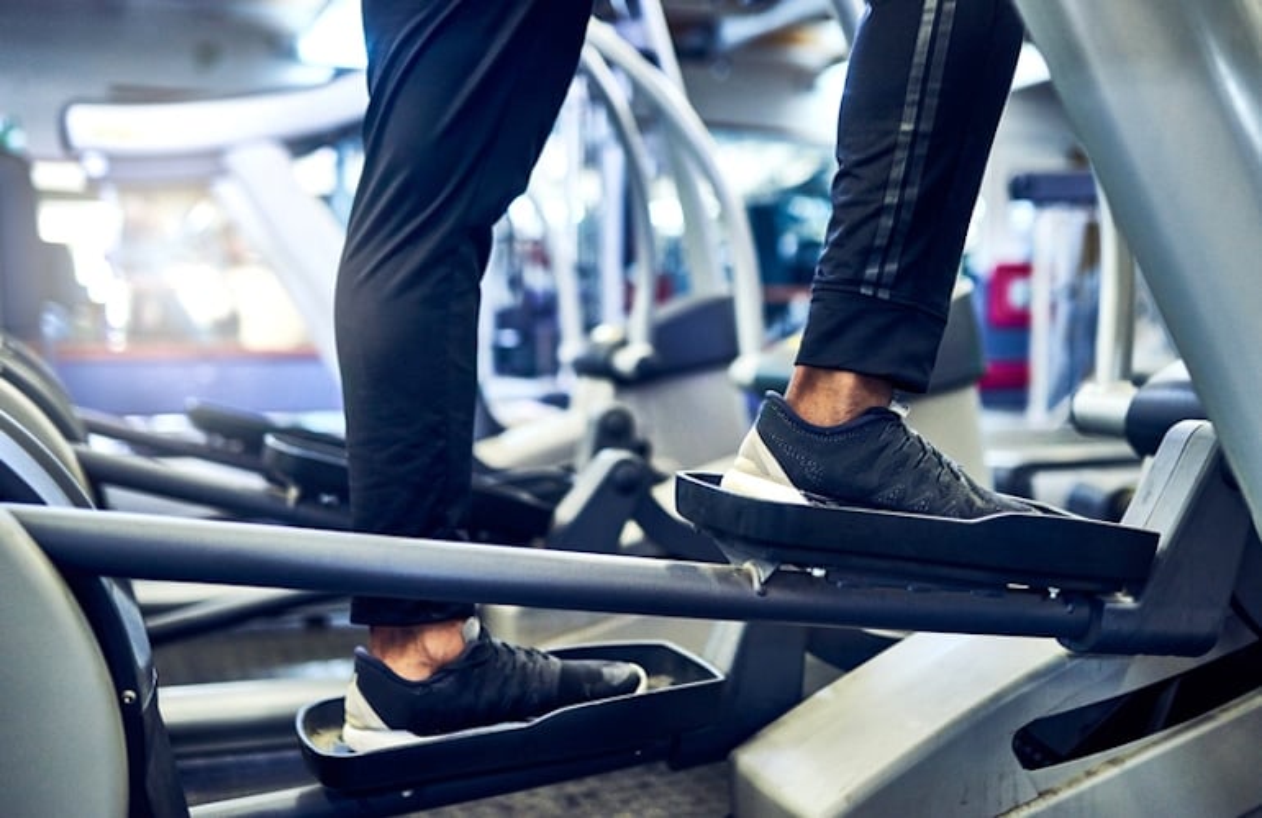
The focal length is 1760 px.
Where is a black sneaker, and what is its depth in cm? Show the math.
Pixel: (857, 466)
Opposite edges: (743, 446), (1038, 512)
Apparent span = √((1038 − 743)² + (512 − 446)²) = 302 px
Real span ≈ 24.6 cm
Distance = focal length × real span ÷ apparent span = 1760 × 24.6 ÷ 302 = 143.4 cm
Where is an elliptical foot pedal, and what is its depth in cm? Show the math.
Pixel: (921, 541)
Opposite edges: (679, 512), (1151, 564)
Apparent span = √((1151 − 679)² + (564 − 512)²) = 475 px
Real span ≈ 38.6 cm
Distance = focal length × real span ÷ apparent span = 1760 × 38.6 ÷ 475 = 143.0 cm
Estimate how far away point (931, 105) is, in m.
1.38
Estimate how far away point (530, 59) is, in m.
1.53
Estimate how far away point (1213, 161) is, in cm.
124.5
